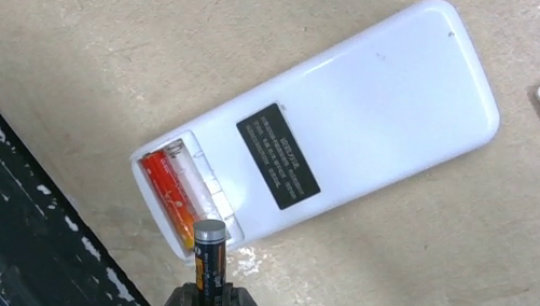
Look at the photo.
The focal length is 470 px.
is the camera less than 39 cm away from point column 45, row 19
Yes
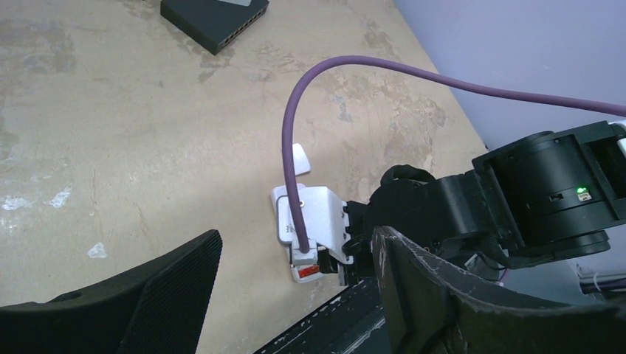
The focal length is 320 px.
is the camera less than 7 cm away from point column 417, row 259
No
